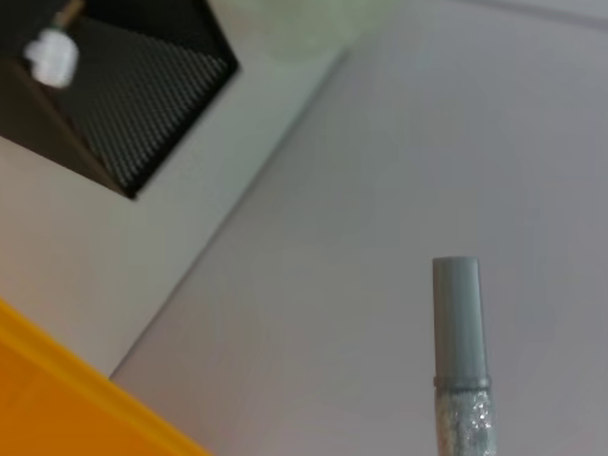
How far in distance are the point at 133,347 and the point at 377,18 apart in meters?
0.25

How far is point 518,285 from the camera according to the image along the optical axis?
1.312ft

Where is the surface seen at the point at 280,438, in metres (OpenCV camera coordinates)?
(-0.013, 0.113, 0.394)

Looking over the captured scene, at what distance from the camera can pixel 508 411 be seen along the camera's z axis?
366 mm

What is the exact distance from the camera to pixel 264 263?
461 millimetres

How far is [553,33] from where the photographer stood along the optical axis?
1.601 ft

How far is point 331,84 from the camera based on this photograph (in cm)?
52.5

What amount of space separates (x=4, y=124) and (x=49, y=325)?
0.15m

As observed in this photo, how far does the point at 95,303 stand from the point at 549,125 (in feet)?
0.94

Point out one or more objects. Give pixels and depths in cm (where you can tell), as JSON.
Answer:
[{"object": "glue", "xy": [460, 403]}, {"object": "pen holder", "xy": [101, 74], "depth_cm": 31.1}]

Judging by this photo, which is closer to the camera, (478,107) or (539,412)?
(539,412)

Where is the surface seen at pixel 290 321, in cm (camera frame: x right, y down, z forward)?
(-0.8, 5.5, 43.2)

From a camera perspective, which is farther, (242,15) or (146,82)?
(242,15)

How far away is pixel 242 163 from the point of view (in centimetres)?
47.8

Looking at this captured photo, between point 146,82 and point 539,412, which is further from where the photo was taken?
point 539,412

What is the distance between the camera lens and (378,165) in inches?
18.66

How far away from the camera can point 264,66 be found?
0.46 metres

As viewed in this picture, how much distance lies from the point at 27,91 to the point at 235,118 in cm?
23.3
